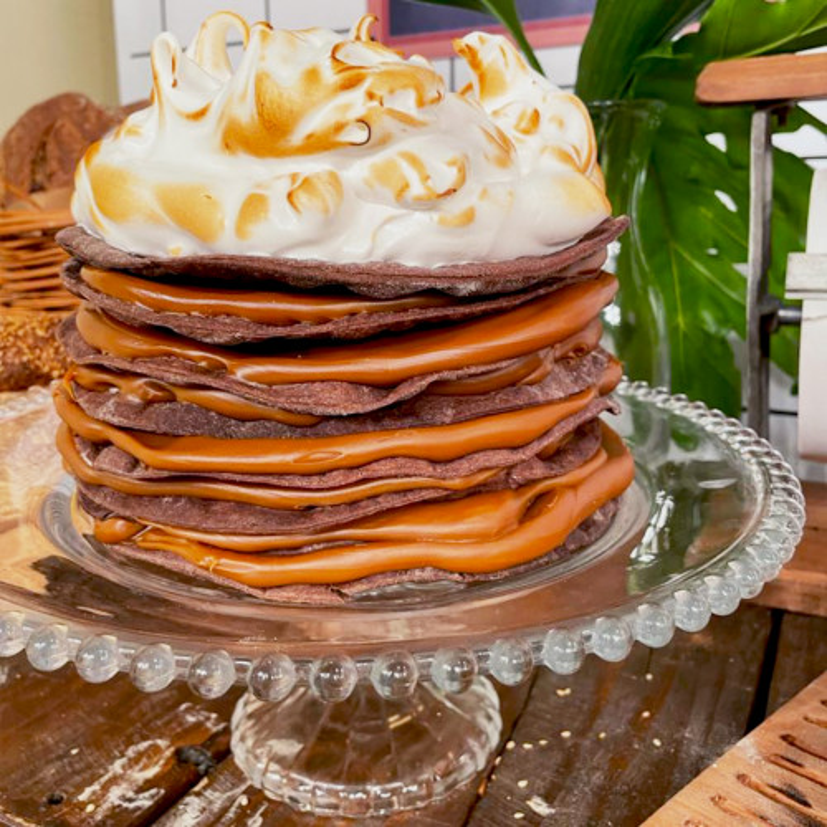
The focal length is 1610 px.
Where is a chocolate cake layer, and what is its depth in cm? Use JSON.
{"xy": [349, 272], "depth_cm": 52.6}
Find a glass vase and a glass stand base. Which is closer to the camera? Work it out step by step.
Glass vase: pixel (626, 253), depth: about 86.4 cm
Glass stand base: pixel (364, 748), depth: about 67.2 cm
Depths: 67.2 < 86.4
Closer to the camera: glass stand base
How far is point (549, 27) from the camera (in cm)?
106.8
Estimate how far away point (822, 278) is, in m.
0.735
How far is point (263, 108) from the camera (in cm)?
53.5
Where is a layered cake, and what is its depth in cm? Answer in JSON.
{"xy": [343, 321], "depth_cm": 53.1}
